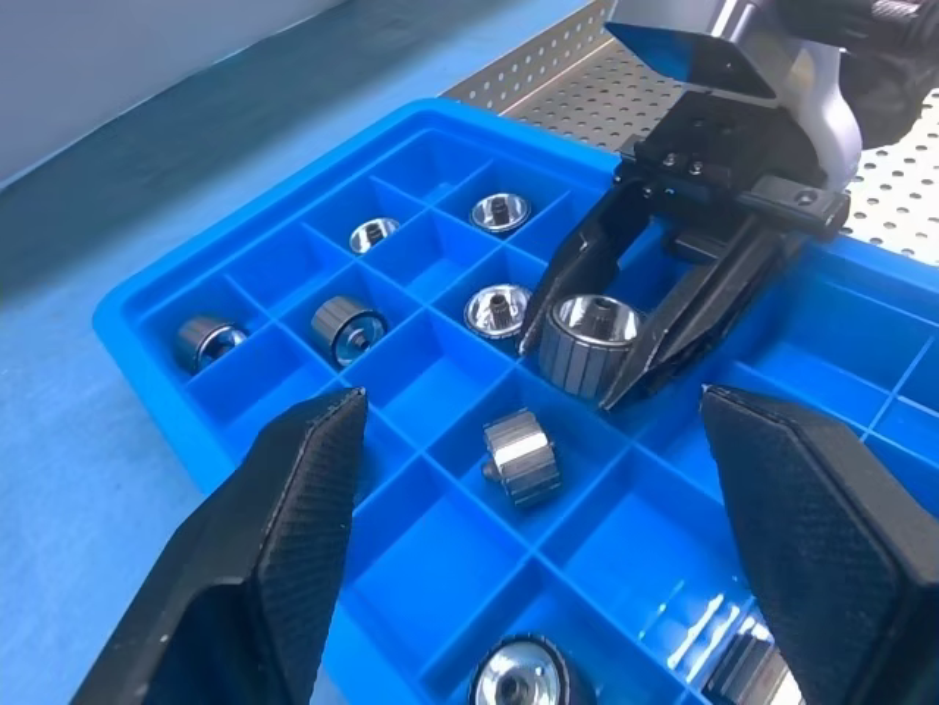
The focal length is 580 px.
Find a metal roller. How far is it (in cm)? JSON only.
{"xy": [589, 337], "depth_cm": 18.8}
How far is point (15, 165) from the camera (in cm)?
48.5
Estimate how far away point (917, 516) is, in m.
0.062
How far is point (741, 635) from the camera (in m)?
0.163
